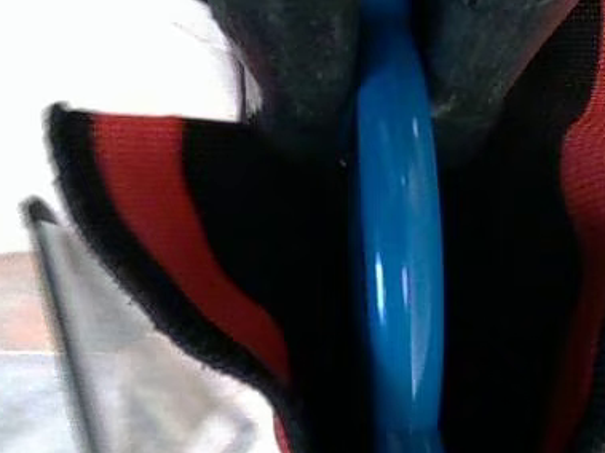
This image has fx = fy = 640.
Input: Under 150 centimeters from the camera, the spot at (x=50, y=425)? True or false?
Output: True.
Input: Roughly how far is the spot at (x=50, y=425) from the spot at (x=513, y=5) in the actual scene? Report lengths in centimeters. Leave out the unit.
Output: 94.1
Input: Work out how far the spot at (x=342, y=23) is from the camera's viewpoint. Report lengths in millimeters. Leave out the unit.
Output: 60
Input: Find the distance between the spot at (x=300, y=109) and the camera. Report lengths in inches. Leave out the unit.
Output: 2.8
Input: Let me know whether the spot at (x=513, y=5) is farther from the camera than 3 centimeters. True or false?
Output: True.
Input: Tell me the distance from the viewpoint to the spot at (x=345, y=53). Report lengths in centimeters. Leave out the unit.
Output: 6.4
